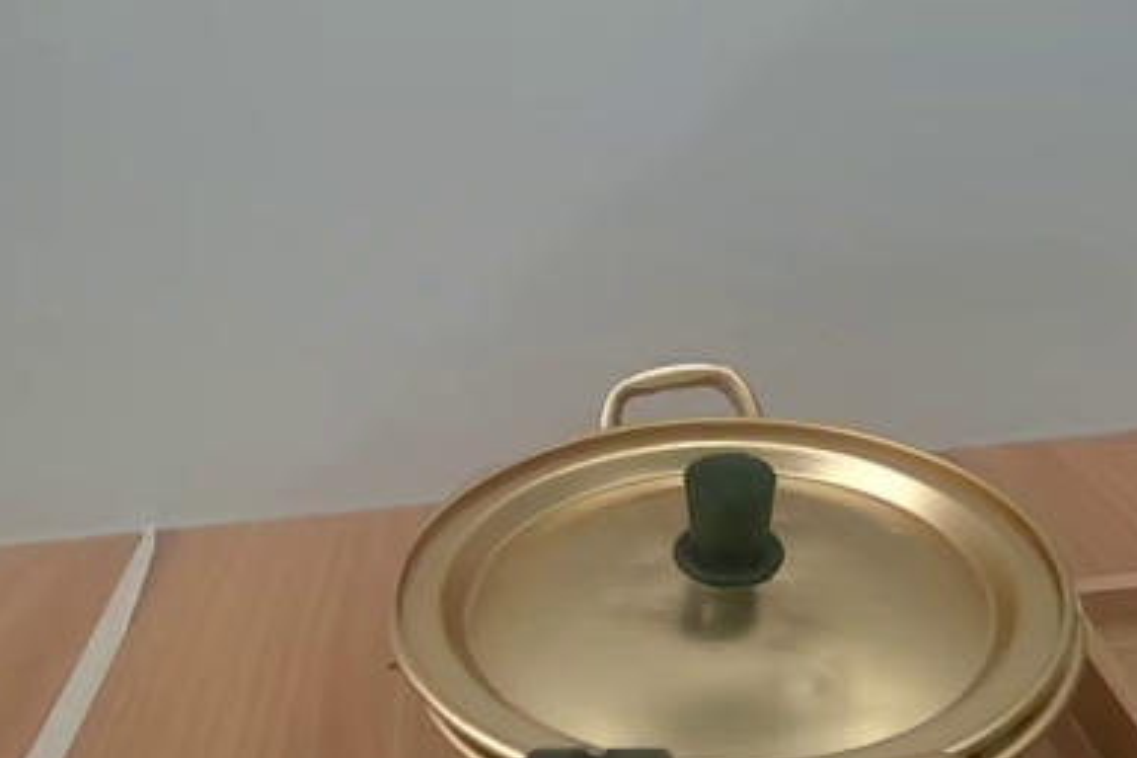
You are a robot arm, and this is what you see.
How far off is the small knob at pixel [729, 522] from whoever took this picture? 0.280 m
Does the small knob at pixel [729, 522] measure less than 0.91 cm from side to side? no
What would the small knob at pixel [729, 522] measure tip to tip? 0.033 m
